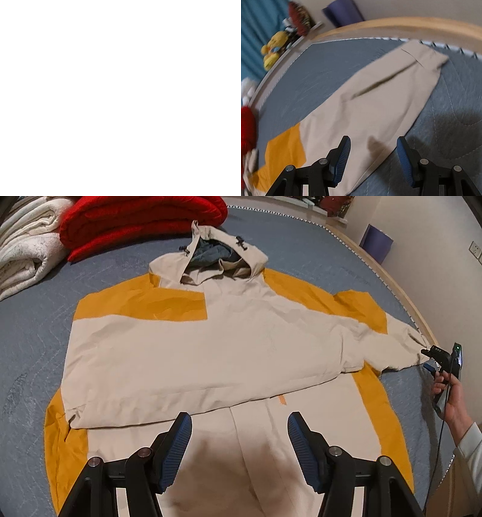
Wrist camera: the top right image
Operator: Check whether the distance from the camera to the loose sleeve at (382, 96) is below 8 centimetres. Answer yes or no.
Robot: No.
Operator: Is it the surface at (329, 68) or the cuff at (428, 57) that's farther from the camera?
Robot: surface at (329, 68)
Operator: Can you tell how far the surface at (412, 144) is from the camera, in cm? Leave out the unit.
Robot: 12.8
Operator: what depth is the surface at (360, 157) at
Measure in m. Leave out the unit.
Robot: 0.143
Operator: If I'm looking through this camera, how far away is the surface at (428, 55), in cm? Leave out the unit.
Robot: 17.5
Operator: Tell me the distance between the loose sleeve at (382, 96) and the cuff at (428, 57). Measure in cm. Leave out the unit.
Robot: 10.6
